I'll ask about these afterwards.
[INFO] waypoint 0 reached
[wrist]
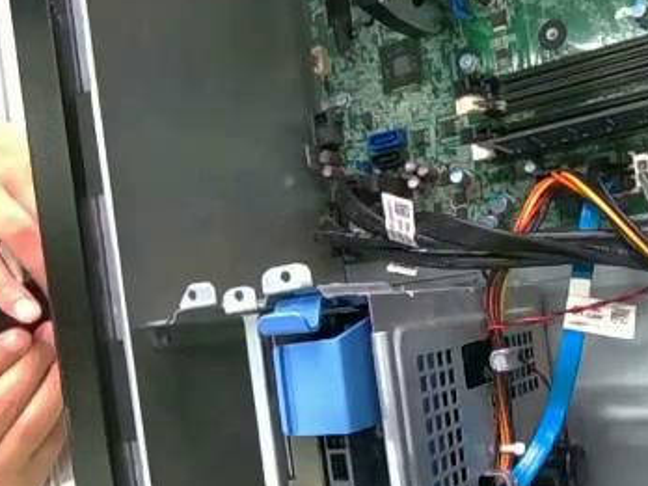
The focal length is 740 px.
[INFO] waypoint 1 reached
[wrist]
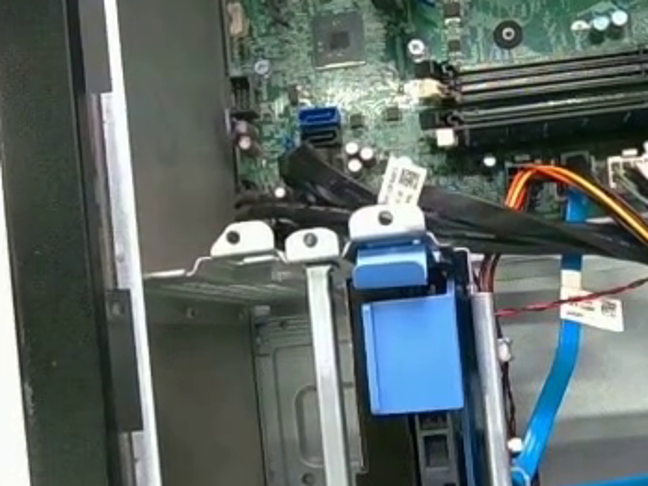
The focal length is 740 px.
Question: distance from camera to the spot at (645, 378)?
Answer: About 30.1cm from the camera.

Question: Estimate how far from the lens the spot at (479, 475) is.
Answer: Roughly 17.0cm from the viewpoint.

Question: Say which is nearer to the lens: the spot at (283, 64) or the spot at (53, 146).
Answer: Should be the spot at (53, 146).

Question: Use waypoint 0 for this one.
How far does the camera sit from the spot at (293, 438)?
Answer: Roughly 21.2cm.

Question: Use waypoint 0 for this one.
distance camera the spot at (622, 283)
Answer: The camera is 29.5cm from the spot at (622, 283).

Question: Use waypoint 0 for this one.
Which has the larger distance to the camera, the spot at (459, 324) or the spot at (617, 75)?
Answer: The spot at (617, 75), by depth.

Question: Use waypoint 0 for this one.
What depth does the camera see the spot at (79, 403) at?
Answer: 23.4cm.

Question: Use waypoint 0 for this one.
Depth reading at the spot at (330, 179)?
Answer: 36.5cm.

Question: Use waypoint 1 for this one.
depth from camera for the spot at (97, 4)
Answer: The spot at (97, 4) sits about 17.8cm away.

